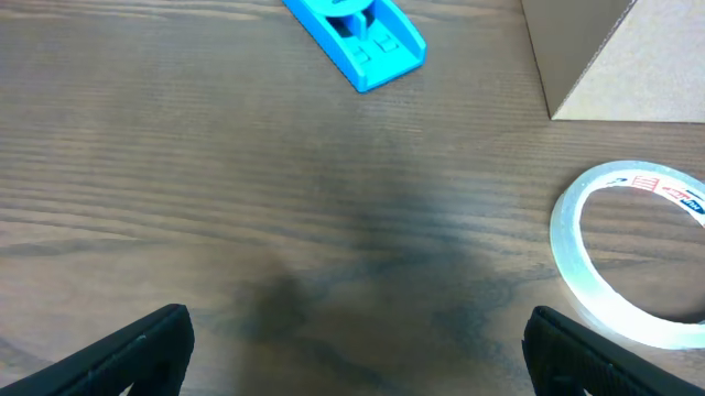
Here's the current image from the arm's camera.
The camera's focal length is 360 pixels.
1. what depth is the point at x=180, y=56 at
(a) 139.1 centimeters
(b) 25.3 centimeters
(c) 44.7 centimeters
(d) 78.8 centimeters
b
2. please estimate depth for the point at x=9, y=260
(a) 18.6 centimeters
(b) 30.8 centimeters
a
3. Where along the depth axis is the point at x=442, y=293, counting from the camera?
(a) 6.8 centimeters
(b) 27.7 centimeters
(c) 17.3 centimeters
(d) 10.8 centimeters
c
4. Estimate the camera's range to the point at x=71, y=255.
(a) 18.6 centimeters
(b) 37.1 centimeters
a
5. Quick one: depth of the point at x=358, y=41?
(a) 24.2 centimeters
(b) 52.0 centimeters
a
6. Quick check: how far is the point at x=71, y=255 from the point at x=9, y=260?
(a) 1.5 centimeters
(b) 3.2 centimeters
b
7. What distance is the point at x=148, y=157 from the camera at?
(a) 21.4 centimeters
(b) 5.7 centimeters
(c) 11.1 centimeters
a
